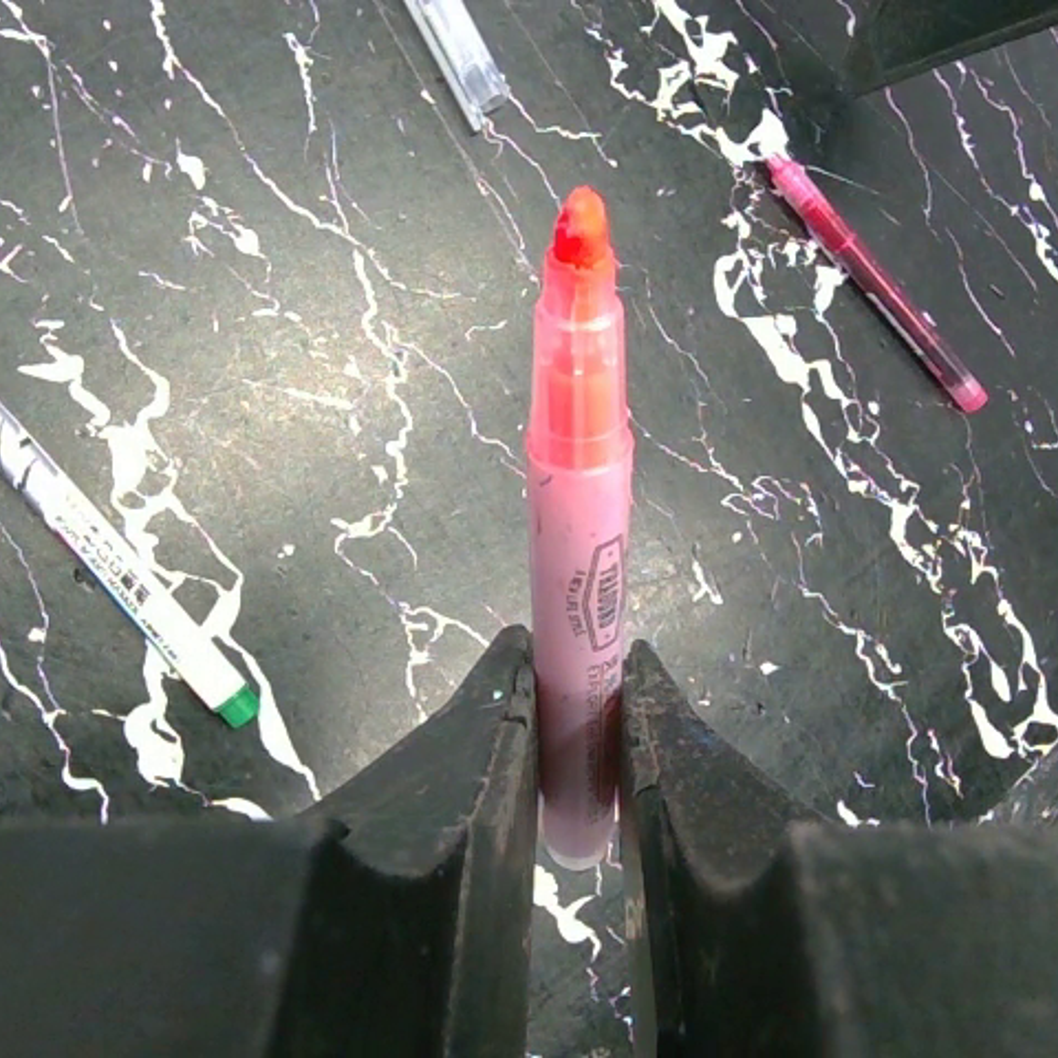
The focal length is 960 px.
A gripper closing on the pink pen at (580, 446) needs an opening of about 1.0 cm.
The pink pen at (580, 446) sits 9.3 cm from the camera.
